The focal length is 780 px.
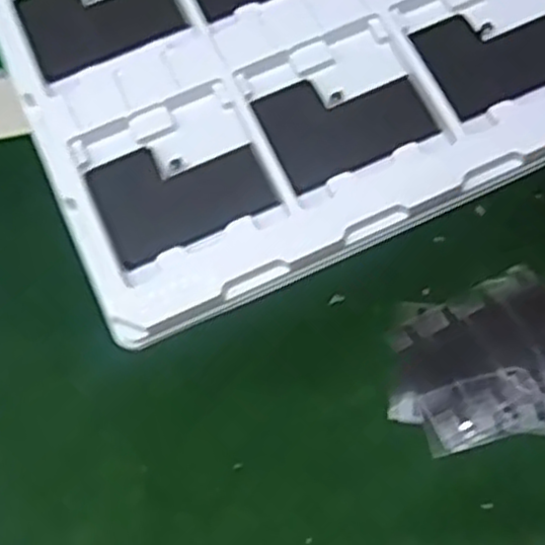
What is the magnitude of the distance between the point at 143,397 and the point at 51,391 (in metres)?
0.047

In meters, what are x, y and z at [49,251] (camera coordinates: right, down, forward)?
(-0.119, -0.010, 0.437)

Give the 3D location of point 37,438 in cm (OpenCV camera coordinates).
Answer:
(-11.5, 8.3, 39.7)

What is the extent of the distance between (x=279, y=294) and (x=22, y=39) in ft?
0.731

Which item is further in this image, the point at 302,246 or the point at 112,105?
the point at 112,105

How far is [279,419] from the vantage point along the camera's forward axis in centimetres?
39.0

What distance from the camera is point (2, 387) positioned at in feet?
1.343

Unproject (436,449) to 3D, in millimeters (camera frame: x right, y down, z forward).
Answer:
(81, 87, 373)

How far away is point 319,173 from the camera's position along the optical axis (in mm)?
429

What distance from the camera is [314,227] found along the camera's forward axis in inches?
16.29

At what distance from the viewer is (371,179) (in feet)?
1.377

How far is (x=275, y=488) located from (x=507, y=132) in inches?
8.95

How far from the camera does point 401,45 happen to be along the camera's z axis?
1.485ft

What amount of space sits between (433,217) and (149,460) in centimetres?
19.4

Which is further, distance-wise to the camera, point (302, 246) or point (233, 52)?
point (233, 52)

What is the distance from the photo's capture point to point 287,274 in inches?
16.15

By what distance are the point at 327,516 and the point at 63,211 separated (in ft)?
0.718

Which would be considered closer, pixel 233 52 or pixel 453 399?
pixel 453 399

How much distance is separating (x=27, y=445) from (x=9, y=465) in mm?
13

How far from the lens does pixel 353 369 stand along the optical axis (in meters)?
0.395

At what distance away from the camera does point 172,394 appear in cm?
39.8
